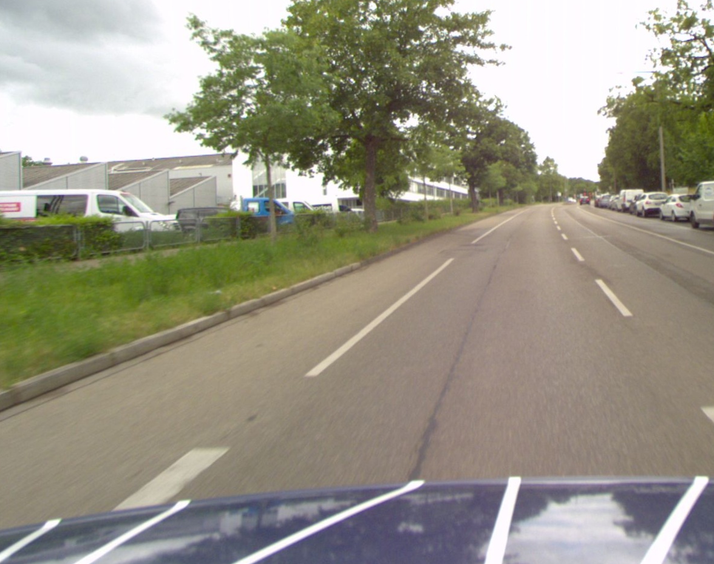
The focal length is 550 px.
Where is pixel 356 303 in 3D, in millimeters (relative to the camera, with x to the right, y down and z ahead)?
(100, 341, 9707)

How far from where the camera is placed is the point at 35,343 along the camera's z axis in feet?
22.8

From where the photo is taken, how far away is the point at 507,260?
45.7 feet

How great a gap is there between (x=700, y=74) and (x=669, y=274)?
19.8 metres

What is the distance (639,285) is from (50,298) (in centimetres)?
933

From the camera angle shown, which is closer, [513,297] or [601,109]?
[513,297]

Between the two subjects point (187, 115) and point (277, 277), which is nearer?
point (277, 277)

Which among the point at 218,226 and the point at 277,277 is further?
the point at 218,226

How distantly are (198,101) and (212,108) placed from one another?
0.32 m

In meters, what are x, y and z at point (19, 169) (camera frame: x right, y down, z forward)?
(-28.06, -10.44, 58.06)

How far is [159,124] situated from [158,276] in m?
5.32

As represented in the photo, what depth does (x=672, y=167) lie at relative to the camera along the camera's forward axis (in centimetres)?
4688

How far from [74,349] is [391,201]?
37.8m

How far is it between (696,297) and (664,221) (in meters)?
22.6

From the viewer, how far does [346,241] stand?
59.6ft

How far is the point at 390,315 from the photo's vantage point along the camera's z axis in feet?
27.8

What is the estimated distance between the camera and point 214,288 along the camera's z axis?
32.7 ft

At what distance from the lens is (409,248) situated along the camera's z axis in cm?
1866

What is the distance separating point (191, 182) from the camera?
8164 centimetres

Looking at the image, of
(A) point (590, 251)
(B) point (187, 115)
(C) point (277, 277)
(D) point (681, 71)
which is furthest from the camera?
(D) point (681, 71)

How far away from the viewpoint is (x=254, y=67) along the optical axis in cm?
1332

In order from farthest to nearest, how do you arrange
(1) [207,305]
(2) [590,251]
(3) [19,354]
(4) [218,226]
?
1. (4) [218,226]
2. (2) [590,251]
3. (1) [207,305]
4. (3) [19,354]

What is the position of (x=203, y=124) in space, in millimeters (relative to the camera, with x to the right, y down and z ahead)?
(-3153, -3505, 13194)
